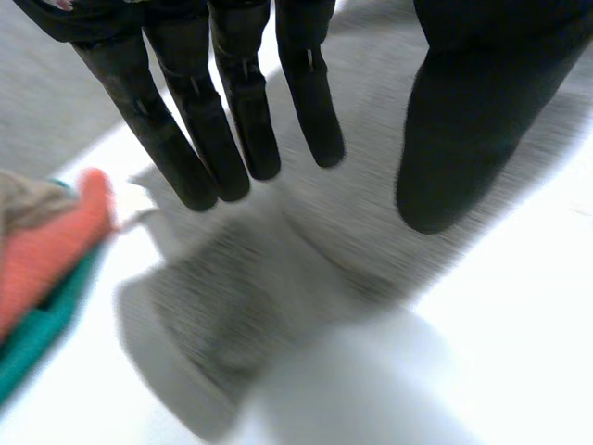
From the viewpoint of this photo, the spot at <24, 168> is 23.3 in away.
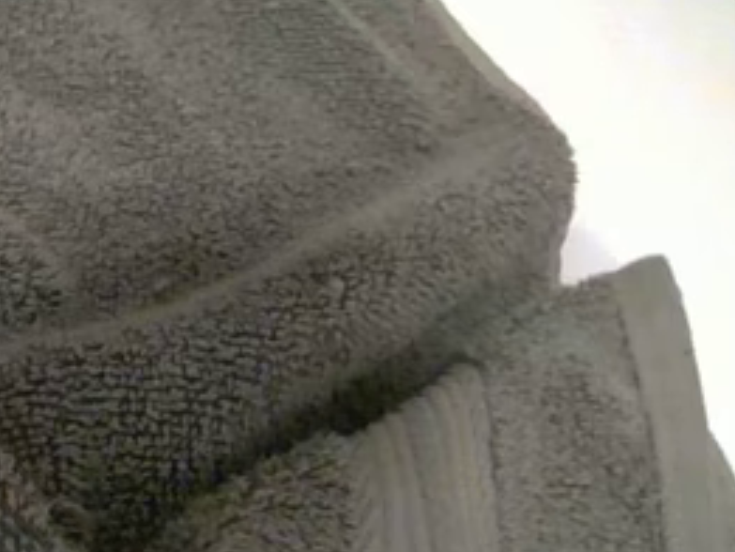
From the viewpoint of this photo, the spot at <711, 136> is 20.4 in away.
